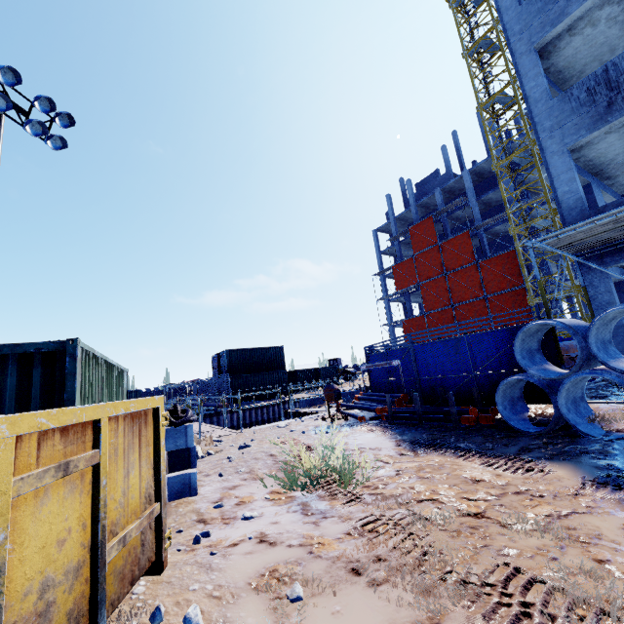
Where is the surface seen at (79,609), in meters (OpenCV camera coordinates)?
(-1.46, 1.87, 1.96)

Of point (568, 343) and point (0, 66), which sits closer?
point (0, 66)

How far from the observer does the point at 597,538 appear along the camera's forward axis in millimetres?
2977

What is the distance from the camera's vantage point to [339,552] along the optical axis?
3.05 m

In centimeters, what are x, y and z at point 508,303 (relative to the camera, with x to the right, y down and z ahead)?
(2004, -85, 3183)

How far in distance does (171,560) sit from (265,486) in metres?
2.35

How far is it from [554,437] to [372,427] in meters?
4.31

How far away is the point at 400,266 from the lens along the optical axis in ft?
143

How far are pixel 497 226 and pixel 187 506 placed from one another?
131ft

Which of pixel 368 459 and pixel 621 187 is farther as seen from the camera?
pixel 621 187

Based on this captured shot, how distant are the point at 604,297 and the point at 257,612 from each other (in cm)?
1144

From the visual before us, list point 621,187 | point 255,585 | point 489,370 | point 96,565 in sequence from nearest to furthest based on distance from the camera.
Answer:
point 96,565
point 255,585
point 489,370
point 621,187

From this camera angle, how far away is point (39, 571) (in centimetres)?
171

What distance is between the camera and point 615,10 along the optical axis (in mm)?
10289

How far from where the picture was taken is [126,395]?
9281 millimetres

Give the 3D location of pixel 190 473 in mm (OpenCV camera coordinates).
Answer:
(-2024, 2691, 5203)

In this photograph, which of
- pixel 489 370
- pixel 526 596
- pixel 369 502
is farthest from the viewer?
pixel 489 370

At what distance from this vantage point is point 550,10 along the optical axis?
10258 mm

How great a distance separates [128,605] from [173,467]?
116 inches

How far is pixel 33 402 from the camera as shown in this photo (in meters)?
4.12

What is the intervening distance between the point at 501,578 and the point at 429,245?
134 feet

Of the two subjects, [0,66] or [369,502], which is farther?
[0,66]

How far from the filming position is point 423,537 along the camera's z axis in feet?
10.6
